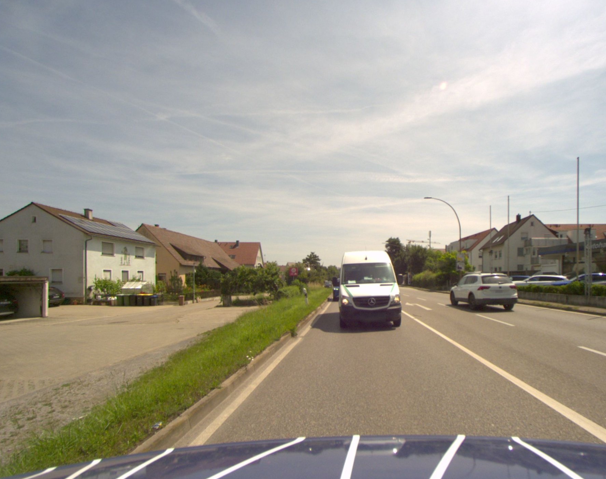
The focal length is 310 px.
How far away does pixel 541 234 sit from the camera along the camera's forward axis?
149ft

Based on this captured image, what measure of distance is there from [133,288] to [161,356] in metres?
26.6

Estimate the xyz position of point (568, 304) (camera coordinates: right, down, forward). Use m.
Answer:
(12.85, 3.02, 12.71)

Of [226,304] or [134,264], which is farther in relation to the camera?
[134,264]

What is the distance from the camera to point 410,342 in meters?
7.29

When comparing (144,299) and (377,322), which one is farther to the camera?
(144,299)

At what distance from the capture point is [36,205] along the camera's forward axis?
33598 mm

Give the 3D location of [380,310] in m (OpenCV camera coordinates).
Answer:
(2.35, 2.10, 8.78)

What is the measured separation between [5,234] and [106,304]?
11.2 metres

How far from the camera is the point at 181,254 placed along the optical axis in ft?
167

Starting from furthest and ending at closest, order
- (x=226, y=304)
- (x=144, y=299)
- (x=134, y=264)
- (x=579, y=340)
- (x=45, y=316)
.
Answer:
(x=134, y=264) > (x=144, y=299) > (x=226, y=304) > (x=45, y=316) > (x=579, y=340)

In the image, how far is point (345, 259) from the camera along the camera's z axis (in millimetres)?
10841

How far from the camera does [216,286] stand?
47384 millimetres

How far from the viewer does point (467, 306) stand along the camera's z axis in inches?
533

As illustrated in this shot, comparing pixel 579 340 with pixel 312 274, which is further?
pixel 312 274

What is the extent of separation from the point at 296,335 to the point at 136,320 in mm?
15422

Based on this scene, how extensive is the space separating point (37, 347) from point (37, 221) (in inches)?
1047

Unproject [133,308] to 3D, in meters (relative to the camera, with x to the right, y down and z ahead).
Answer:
(-14.48, 6.22, 29.90)

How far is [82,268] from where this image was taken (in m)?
32.5

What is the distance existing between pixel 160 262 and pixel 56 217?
16882 millimetres

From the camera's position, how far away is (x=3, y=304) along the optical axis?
20389 mm

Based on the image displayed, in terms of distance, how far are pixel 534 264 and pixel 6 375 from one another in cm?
5510

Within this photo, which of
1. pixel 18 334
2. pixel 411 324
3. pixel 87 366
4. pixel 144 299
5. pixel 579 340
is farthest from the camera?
pixel 144 299
